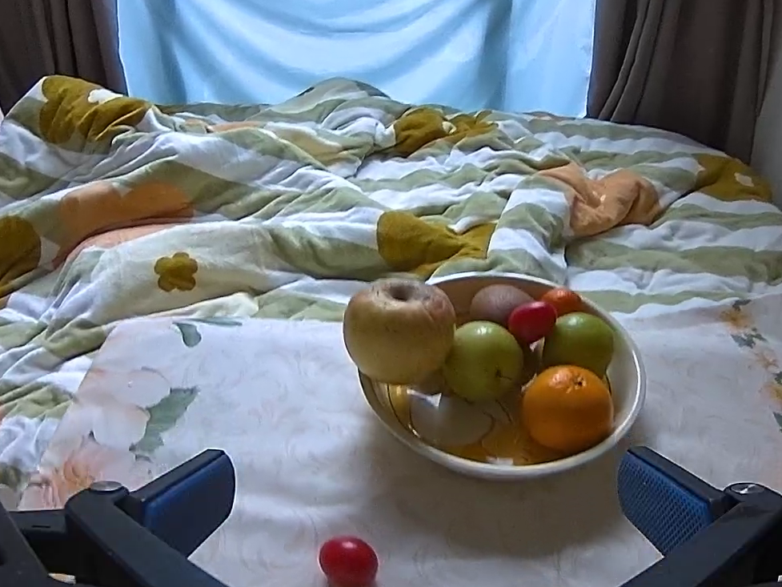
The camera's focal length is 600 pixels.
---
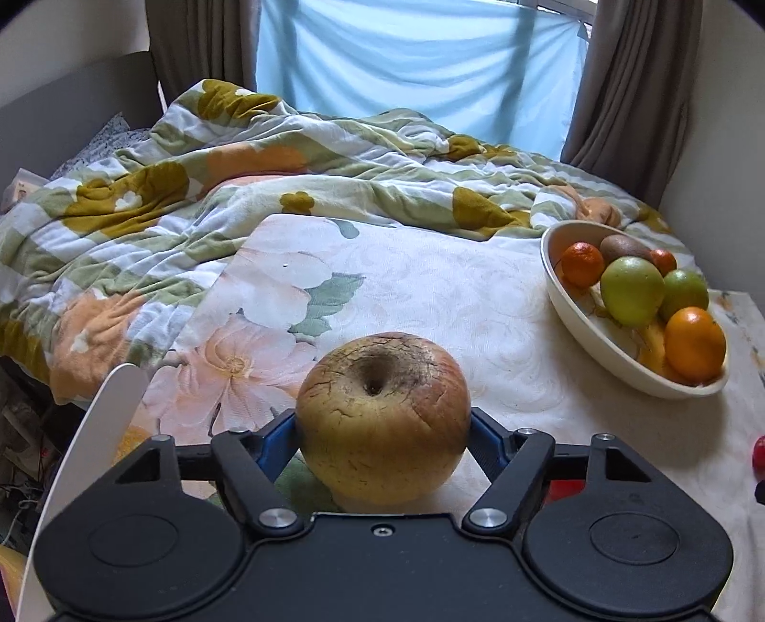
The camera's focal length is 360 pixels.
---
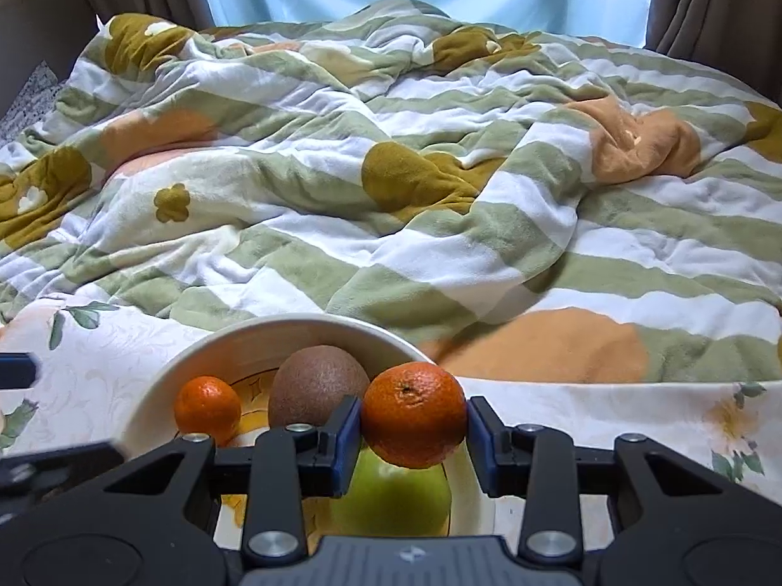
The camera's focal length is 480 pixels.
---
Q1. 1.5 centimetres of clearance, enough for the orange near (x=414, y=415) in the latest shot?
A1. no

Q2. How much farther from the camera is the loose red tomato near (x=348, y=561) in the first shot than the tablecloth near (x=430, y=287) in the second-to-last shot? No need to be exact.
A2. 5 centimetres

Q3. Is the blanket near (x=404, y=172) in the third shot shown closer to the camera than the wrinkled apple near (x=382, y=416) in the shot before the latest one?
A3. no

